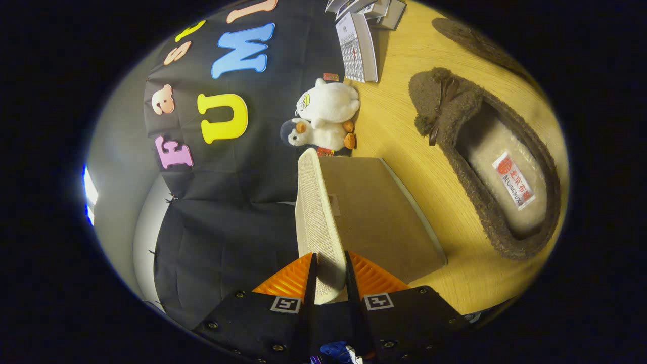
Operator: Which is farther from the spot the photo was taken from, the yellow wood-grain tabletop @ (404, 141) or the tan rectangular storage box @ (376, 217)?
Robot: yellow wood-grain tabletop
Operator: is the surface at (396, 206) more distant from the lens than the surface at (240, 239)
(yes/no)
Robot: No
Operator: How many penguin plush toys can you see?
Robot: One
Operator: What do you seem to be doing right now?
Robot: Gripping a beige box-like object
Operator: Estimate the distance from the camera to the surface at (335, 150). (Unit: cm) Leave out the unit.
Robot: 48.6
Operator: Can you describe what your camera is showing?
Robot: Your orange-tipped gripper is at a beige box-like object on a wooden table, with a fuzzy brown shoe to the right, small plush toys behind, and colourful letters on a black cloth to the left.
